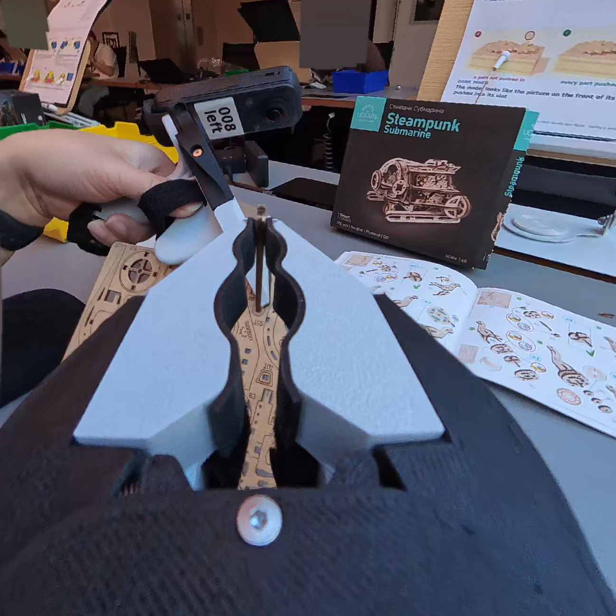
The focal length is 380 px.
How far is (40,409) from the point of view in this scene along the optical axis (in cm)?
6.7

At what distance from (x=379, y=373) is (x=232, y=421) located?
0.030 metres

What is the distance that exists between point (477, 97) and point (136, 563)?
1.725ft

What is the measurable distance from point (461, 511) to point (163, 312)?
67 mm

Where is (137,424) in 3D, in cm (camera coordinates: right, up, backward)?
(-3.0, -2.0, -6.7)

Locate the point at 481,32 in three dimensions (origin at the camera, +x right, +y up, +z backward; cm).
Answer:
(20.1, 32.4, -43.1)

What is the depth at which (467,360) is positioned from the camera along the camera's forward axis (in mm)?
338

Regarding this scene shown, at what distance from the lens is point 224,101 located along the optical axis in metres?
0.259

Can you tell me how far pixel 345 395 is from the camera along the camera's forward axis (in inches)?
2.95

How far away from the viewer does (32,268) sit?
43.1cm

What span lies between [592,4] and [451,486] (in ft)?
1.736

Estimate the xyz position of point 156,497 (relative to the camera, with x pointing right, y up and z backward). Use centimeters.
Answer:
(-2.1, -2.6, -5.5)

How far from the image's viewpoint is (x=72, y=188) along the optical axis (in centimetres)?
21.6

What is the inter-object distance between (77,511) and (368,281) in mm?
382

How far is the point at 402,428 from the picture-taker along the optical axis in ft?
0.234

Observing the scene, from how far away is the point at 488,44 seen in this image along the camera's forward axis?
16.92 inches

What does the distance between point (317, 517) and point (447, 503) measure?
20 millimetres

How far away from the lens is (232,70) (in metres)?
2.504
